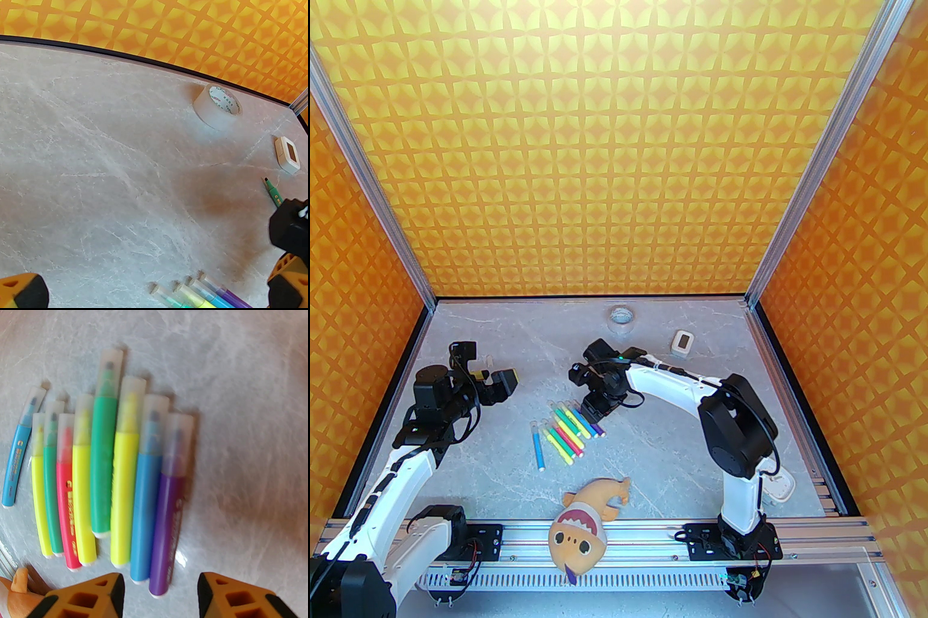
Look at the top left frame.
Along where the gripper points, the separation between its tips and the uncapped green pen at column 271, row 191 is thirty-two centimetres.
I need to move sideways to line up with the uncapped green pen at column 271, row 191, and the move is twenty-four centimetres right.
